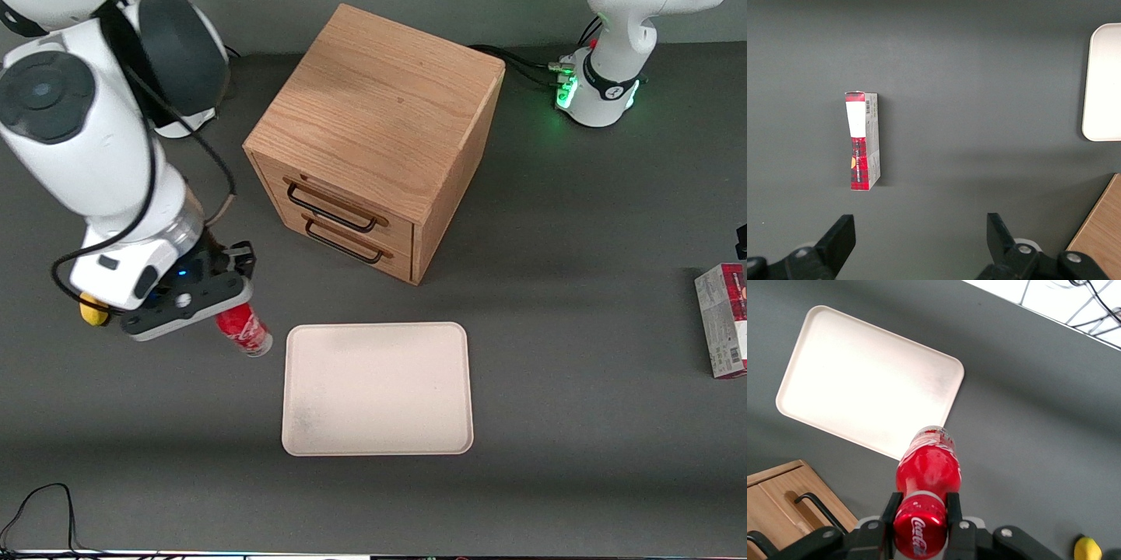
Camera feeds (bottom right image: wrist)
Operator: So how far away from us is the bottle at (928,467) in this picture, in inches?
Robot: 6 in.
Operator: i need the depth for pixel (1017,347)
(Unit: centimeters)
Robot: Pixel (1017,347) sits about 57 cm away.
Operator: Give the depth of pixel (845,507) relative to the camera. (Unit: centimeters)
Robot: Looks like 58 cm.
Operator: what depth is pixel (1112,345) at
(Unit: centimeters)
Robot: Its depth is about 57 cm.
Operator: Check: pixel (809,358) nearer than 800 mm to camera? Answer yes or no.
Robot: Yes
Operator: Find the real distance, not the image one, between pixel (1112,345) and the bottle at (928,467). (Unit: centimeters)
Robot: Somewhere around 63 cm.
